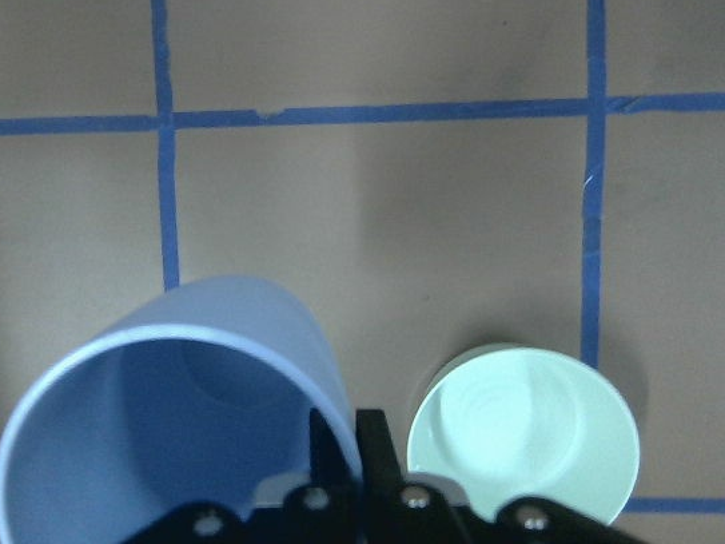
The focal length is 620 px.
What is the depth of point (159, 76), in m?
0.359
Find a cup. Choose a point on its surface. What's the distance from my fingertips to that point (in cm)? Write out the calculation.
Where the fingertips would meet: pixel (347, 448), depth ≈ 16.0 cm
Cup: pixel (514, 423), depth ≈ 36.6 cm
Ahead = object depth - fingertip depth = 36.6 - 16.0 = 20.6 cm
Right of the fingertips ≈ 11.4 cm
Down from the fingertips ≈ 5.9 cm
Straight-line distance = √(ahead² + right² + down²) = √(20.6² + 11.4² + 5.9²) = 24.3 cm
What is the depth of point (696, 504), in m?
0.368
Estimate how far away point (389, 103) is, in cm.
35.1
